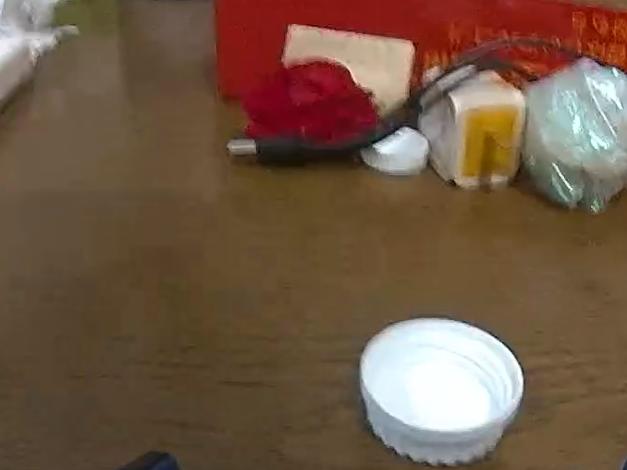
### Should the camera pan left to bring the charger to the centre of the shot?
no

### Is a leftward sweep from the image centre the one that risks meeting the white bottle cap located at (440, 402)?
no

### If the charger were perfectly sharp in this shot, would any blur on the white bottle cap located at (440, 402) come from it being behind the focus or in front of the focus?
in front of the focus

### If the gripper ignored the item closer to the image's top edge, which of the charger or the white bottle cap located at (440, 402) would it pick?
the white bottle cap

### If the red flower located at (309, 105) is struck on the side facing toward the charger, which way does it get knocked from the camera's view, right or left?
left

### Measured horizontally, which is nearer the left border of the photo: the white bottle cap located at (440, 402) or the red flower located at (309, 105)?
the red flower

